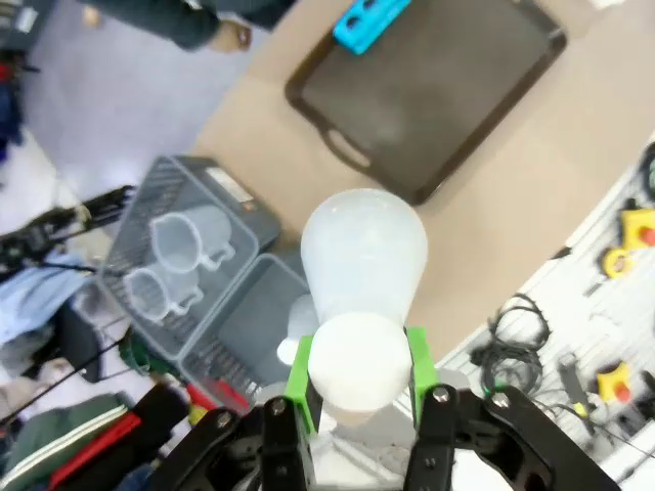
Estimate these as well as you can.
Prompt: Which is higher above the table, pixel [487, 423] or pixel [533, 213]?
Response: pixel [487, 423]

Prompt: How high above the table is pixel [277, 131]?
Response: 0.0 cm

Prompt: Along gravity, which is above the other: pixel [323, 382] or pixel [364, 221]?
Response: pixel [323, 382]

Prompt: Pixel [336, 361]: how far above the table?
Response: 48.4 cm

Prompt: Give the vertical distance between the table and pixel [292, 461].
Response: 52.9 cm

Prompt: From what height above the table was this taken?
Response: 58.9 cm

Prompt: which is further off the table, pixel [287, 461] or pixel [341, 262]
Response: pixel [287, 461]

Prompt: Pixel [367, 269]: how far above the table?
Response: 43.0 cm

